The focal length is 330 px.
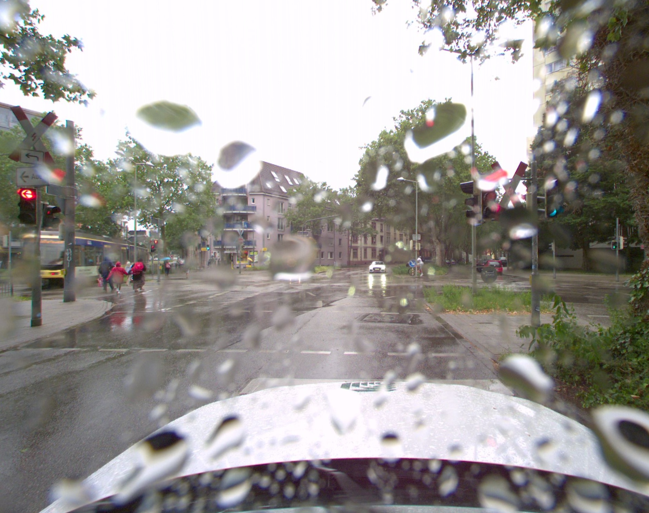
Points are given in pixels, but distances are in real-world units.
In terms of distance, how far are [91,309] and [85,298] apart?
4.11 m

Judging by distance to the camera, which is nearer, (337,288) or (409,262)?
(337,288)

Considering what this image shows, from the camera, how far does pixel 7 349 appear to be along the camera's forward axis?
659 cm

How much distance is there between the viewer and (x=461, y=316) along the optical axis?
8.01m

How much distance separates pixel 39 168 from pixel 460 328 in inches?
398

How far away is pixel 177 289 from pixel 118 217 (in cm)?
2227

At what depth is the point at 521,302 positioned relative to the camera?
911 cm

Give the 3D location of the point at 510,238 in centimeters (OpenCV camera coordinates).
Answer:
(2254, -210, 3793)

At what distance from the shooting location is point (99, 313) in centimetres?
1057

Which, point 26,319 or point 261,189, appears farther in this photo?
point 261,189

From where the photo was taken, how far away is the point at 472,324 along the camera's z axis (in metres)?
7.06

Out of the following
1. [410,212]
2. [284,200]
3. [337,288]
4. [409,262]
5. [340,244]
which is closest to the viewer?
[337,288]

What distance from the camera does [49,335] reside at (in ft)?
25.2

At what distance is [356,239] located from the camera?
221ft

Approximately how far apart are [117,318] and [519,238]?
39.8m

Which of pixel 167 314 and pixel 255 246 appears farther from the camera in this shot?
pixel 255 246

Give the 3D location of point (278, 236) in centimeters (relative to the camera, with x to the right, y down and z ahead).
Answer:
(-744, -333, 5749)

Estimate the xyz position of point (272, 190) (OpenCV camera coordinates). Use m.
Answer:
(-8.26, -10.77, 56.86)

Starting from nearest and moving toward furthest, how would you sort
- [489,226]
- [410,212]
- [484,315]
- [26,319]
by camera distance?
[489,226], [484,315], [26,319], [410,212]

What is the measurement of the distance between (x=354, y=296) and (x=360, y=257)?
6457cm

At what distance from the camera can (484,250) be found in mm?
6900

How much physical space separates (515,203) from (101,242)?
2709 centimetres

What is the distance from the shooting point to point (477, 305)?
29.7ft
